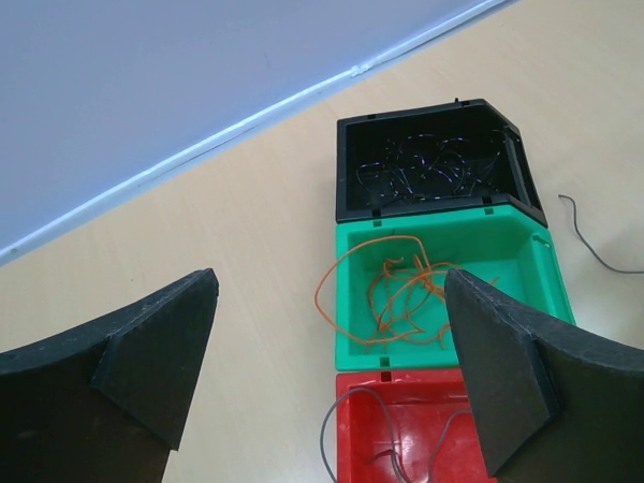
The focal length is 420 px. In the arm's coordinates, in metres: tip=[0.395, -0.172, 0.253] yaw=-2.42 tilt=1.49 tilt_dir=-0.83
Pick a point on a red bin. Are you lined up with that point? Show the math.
Red bin: at (370, 445)
Spot straight below the gripper: (385, 390)
Offset right in the picture: about -0.019 m
Offset up in the picture: about -0.027 m
Picture right, in the arm's axes = (cos(yaw), sin(yaw)) = (cos(-2.42), sin(-2.42)) = (-0.751, -0.661)
Picture up, in the arm's axes = (-sin(yaw), cos(yaw)) = (0.661, -0.751)
Move = offset right * picture right + offset up * picture up = -0.019 * (-0.751, -0.661) + (-0.027) * (0.661, -0.751) = (-0.004, 0.033) m
Goal = tip + move = (0.395, -0.172) + (-0.004, 0.033) = (0.391, -0.139) m
Length of the move = sqrt((-0.004)^2 + 0.033^2) = 0.033 m
Lined up (within 0.02 m)? 0.033 >= 0.02, so no
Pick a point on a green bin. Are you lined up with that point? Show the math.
Green bin: at (537, 279)
Spot straight below the gripper: (385, 390)
Offset right in the picture: about 0.124 m
Offset up in the picture: about 0.084 m
Picture right, in the arm's axes = (cos(yaw), sin(yaw)) = (cos(-2.42), sin(-2.42)) = (-0.751, -0.661)
Picture up, in the arm's axes = (-sin(yaw), cos(yaw)) = (0.661, -0.751)
Move = offset right * picture right + offset up * picture up = 0.124 * (-0.751, -0.661) + 0.084 * (0.661, -0.751) = (-0.038, -0.145) m
Goal = tip + move = (0.395, -0.172) + (-0.038, -0.145) = (0.357, -0.317) m
Length of the move = sqrt((-0.038)^2 + (-0.145)^2) = 0.150 m
Lined up (within 0.02 m)? 0.150 >= 0.02, so no
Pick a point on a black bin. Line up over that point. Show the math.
Black bin: at (344, 172)
Spot straight below the gripper: (385, 390)
Offset right in the picture: about -0.024 m
Offset up in the picture: about 0.183 m
Picture right, in the arm's axes = (cos(yaw), sin(yaw)) = (cos(-2.42), sin(-2.42)) = (-0.751, -0.661)
Picture up, in the arm's axes = (-sin(yaw), cos(yaw)) = (0.661, -0.751)
Move = offset right * picture right + offset up * picture up = -0.024 * (-0.751, -0.661) + 0.183 * (0.661, -0.751) = (0.139, -0.122) m
Goal = tip + move = (0.395, -0.172) + (0.139, -0.122) = (0.534, -0.294) m
Length of the move = sqrt(0.139^2 + (-0.122)^2) = 0.185 m
Lined up already (within 0.02 m)? 0.185 >= 0.02, so no
